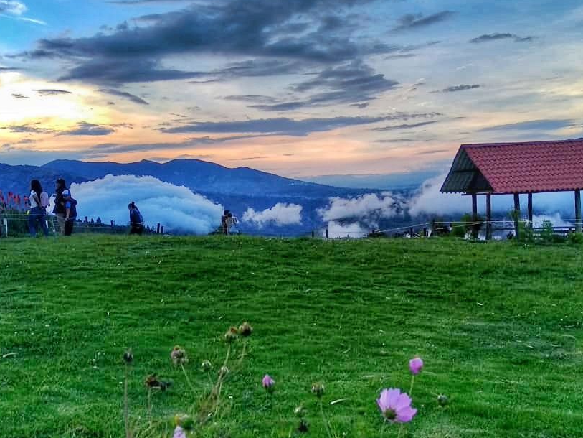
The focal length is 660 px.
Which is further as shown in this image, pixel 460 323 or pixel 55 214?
pixel 55 214

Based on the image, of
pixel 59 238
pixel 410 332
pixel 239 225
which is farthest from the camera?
pixel 239 225

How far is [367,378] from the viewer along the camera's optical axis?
21.5ft

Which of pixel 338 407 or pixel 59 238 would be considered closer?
pixel 338 407

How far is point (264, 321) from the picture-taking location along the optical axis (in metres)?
9.04

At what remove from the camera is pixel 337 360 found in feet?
24.2

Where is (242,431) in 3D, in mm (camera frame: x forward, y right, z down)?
(5138, -381, 1659)

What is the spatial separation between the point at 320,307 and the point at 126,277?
378cm

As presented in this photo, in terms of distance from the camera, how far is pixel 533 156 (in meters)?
28.2

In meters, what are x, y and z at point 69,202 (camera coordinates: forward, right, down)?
(20.86, -7.01, -0.53)

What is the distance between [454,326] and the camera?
924 cm

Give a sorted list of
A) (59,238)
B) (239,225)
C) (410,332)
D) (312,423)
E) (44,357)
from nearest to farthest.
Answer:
(312,423), (44,357), (410,332), (59,238), (239,225)

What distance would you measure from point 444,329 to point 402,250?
7.25 metres

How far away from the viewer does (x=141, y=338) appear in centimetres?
793

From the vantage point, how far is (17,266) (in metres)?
12.4

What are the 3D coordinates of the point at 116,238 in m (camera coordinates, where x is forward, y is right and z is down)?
(17.81, -4.71, 0.54)

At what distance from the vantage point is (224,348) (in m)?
7.71

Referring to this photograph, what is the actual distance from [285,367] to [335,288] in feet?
14.7

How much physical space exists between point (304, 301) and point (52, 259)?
19.0ft

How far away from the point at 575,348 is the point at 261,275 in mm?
5842

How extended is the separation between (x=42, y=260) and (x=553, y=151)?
2304 centimetres

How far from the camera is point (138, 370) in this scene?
6756 millimetres

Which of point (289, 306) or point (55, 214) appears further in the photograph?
point (55, 214)
